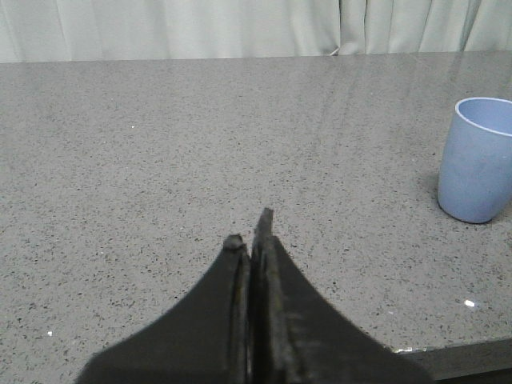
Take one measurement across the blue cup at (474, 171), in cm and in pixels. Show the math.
True size ~ 12.0 cm
Opposite edges: (474, 97), (474, 223)
Size in the image = 223 - 97 = 126 px
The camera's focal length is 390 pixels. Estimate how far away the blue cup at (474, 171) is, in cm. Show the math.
Distance from the camera = focal length * true size / size in the image = 390 * 12.0 / 126 = 37.1 cm
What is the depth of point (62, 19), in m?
0.704
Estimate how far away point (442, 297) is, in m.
0.315
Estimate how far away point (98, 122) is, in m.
0.549
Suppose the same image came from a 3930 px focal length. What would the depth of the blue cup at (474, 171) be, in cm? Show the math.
Distance from the camera = focal length * true size / size in the image = 3930 * 12.0 / 126 = 374.3 cm
